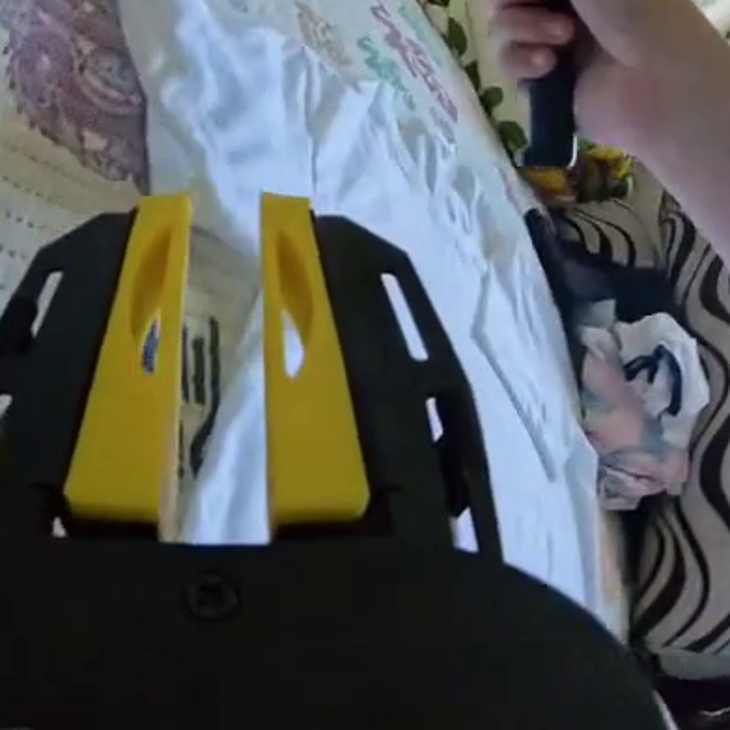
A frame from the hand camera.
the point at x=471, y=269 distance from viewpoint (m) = 0.67
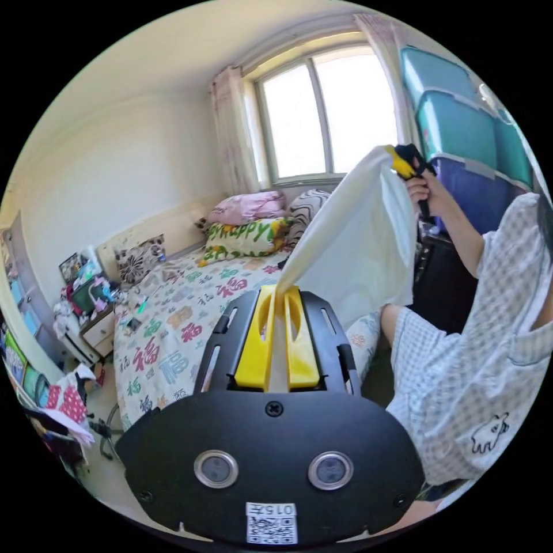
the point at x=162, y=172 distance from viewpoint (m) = 1.90
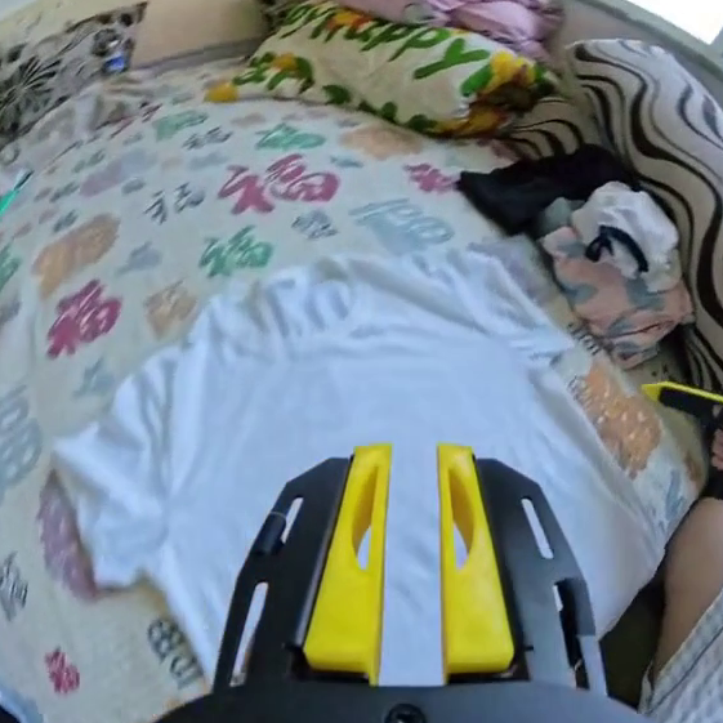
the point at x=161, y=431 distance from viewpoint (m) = 0.50
